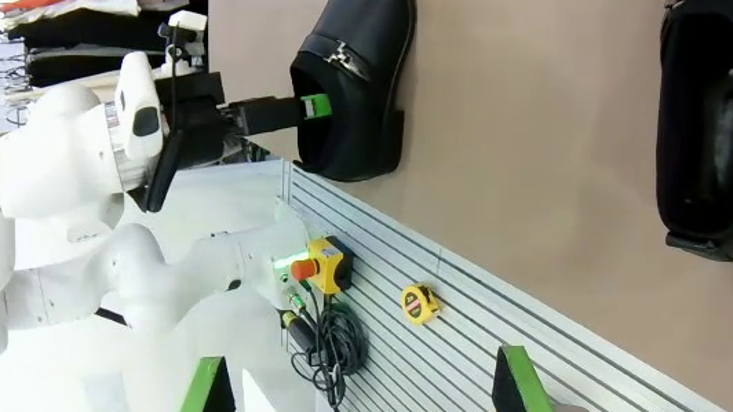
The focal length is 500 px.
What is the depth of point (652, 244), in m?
0.299
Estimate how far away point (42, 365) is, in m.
1.441
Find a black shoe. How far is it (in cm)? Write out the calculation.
Position in the image: (349, 61)
Edge pixels: (303, 42), (405, 54)
Span in pixels = √((405 − 303)² + (54 − 42)²) = 103 px
Physical span ≈ 10.0 cm
Depth = focal length × physical span / span in pixels = 500 × 10.0 / 103 = 48.5 cm
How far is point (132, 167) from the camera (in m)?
0.422
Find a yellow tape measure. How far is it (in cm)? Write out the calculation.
Position in the image: (419, 305)
Edge pixels: (410, 287), (428, 321)
Span in pixels = √((428 − 410)² + (321 − 287)²) = 38 px
Physical span ≈ 5.7 cm
Depth = focal length × physical span / span in pixels = 500 × 5.7 / 38 = 75.0 cm
